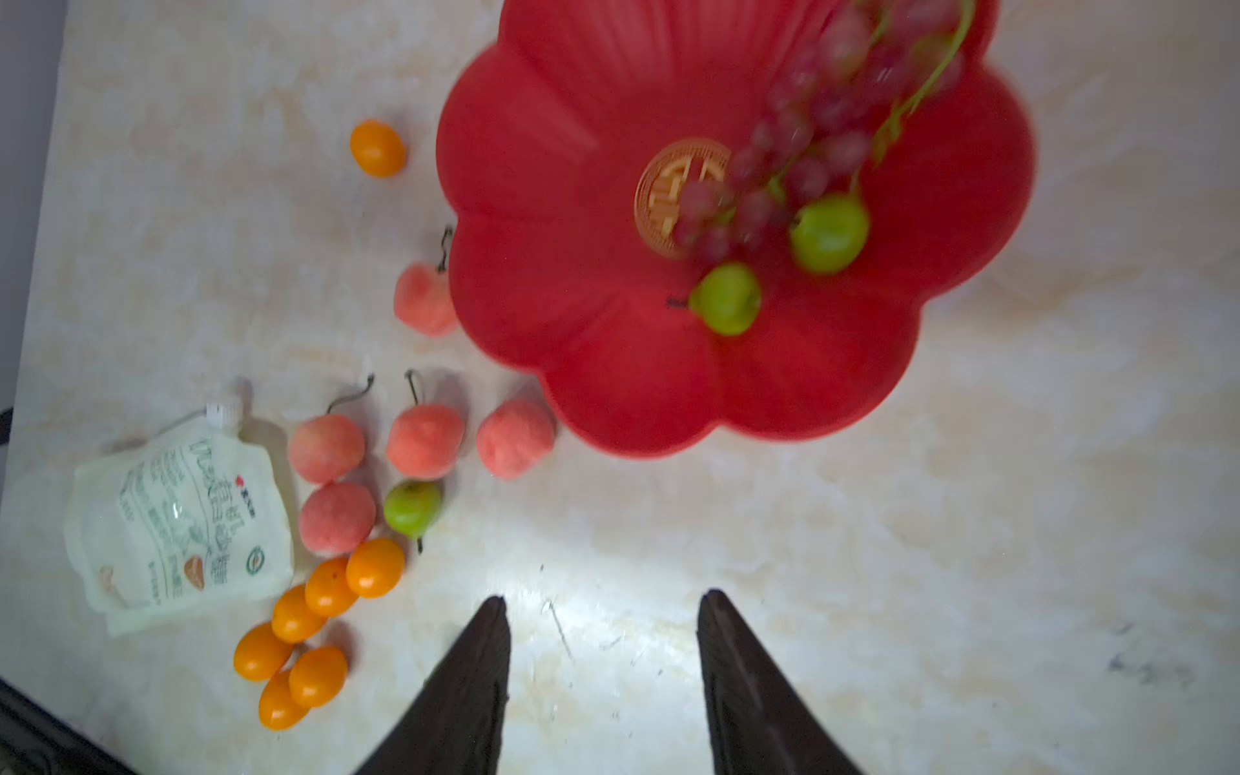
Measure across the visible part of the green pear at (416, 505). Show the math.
Physical size ≈ 3.1 cm
Endpoints: (389, 491), (437, 517)
Size in the image = √((437 - 389)² + (517 - 491)²) = 55 px
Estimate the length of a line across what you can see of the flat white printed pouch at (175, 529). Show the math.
Physical size ≈ 13.0 cm
Endpoints: (149, 441), (200, 609)
Size in the image = √((200 - 149)² + (609 - 441)²) = 176 px
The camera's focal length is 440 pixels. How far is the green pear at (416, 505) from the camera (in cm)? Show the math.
Depth = focal length · physical size / size in the image = 440 · 3.1 / 55 = 24.8 cm
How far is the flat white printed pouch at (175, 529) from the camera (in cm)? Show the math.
Depth = focal length · physical size / size in the image = 440 · 13.0 / 176 = 32.5 cm
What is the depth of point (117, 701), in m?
0.37
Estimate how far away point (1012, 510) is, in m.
0.19
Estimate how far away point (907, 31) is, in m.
0.15
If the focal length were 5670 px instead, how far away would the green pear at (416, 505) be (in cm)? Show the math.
Depth = focal length · physical size / size in the image = 5670 · 3.1 / 55 = 319.6 cm
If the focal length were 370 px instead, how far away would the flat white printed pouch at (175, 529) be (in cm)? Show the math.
Depth = focal length · physical size / size in the image = 370 · 13.0 / 176 = 27.3 cm
